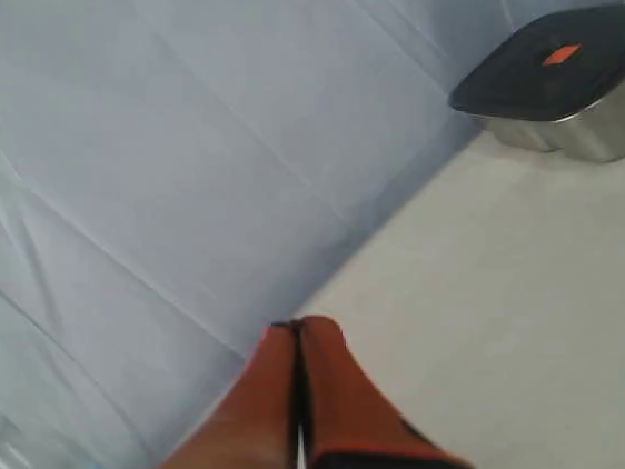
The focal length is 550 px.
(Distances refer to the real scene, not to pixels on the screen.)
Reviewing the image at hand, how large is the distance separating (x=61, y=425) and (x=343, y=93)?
23.63 inches

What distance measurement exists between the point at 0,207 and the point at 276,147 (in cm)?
34.9

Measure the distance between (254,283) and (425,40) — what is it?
0.389 m

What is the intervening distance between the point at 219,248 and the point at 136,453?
1.106 feet

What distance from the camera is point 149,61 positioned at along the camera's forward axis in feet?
2.109

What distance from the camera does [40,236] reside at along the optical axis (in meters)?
0.690

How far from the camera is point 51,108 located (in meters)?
0.643

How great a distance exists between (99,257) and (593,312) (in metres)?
0.573

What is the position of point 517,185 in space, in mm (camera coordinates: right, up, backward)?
(201, 49, -546)

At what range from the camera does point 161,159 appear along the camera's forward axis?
0.683 meters

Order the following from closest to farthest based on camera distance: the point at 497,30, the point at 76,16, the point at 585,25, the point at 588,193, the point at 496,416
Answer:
the point at 496,416
the point at 588,193
the point at 585,25
the point at 76,16
the point at 497,30

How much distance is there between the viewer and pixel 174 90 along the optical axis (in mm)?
658

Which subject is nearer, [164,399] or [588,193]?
[588,193]

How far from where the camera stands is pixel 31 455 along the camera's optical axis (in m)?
0.787

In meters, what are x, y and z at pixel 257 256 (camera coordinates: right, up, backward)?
(-0.075, -0.029, -0.745)

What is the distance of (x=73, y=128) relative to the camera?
654mm

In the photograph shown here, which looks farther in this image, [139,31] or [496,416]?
[139,31]

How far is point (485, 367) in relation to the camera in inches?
16.19

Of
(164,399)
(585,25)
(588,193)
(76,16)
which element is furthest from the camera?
(164,399)

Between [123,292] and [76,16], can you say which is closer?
[76,16]

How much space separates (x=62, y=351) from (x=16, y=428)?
0.451 ft

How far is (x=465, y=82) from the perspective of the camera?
0.643m

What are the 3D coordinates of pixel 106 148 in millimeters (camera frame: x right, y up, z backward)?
(-254, 106, -668)
